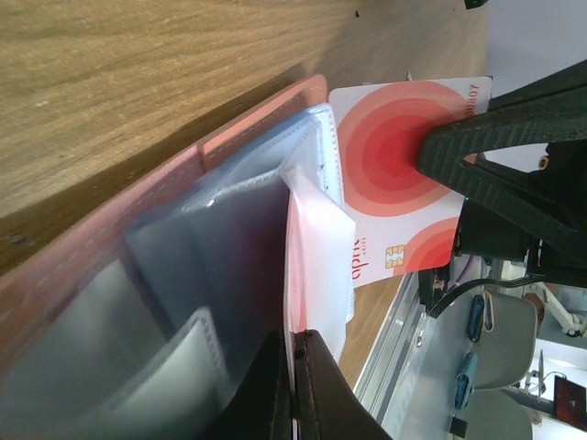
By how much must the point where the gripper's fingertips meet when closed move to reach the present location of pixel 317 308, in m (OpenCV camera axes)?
(0.007, -0.008, 0.016)

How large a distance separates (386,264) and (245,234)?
8.7cm

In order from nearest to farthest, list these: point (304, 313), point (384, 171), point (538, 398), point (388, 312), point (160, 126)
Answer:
1. point (160, 126)
2. point (304, 313)
3. point (384, 171)
4. point (388, 312)
5. point (538, 398)

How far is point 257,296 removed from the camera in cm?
10.2

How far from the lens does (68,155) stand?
6.1cm

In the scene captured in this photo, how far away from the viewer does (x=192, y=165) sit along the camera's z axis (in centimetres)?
8.2

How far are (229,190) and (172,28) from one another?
0.036 metres

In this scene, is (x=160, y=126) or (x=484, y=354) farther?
(x=484, y=354)

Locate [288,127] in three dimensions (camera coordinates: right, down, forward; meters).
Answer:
(-0.001, -0.026, 0.098)

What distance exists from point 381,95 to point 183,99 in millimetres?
67

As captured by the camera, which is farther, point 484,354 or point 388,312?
point 484,354

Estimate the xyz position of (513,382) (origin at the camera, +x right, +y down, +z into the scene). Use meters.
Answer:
(0.477, 0.343, 0.769)

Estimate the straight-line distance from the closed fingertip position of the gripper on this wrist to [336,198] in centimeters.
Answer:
5.4

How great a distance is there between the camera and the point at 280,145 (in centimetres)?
9.4

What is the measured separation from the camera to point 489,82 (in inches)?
4.50

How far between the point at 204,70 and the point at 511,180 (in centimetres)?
11.9

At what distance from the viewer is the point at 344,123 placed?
0.122m

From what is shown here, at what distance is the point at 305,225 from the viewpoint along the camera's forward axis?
97mm

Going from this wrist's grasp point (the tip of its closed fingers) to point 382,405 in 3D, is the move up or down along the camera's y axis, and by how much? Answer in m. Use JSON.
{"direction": "down", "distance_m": 0.091}

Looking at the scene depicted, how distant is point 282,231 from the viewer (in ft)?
0.327

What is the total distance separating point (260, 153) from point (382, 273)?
94mm

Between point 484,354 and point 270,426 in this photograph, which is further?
point 484,354

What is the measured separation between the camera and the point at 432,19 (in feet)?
0.783

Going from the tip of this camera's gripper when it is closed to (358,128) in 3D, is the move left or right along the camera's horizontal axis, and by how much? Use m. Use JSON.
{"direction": "right", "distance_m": 0.022}

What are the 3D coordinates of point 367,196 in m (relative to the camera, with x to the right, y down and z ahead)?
(0.029, -0.010, 0.137)

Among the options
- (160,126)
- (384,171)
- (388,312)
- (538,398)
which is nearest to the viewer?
(160,126)
